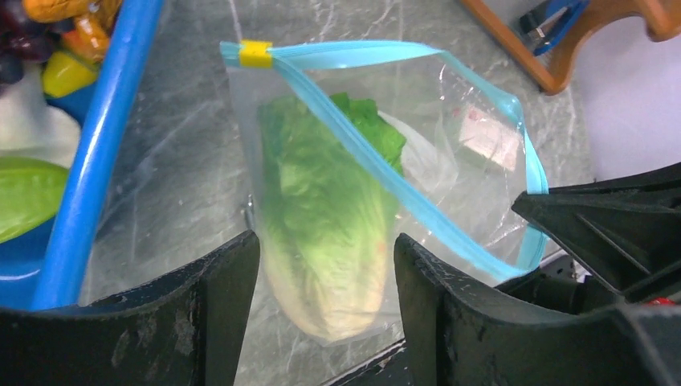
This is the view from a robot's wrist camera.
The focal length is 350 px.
**Which of the surface at (x=361, y=340) or the surface at (x=670, y=224) is the shorter distance from the camera? Format: JSON**
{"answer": "surface at (x=670, y=224)"}

**hey which is further back, the surface at (x=344, y=204) or the surface at (x=55, y=257)
Format: JSON**
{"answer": "surface at (x=344, y=204)"}

**How far apart are the surface at (x=670, y=224) and the surface at (x=207, y=184) in real space, point to point? Answer in cm. Format: JSON**
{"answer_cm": 33.2}

**What's the distance from my viewpoint to the surface at (x=203, y=133)? Answer in cm. Format: JSON**
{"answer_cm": 32.3}

**If I'm looking through this camera, how far away is the surface at (x=207, y=184)? Answer in cm. Format: JSON**
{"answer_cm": 32.3}

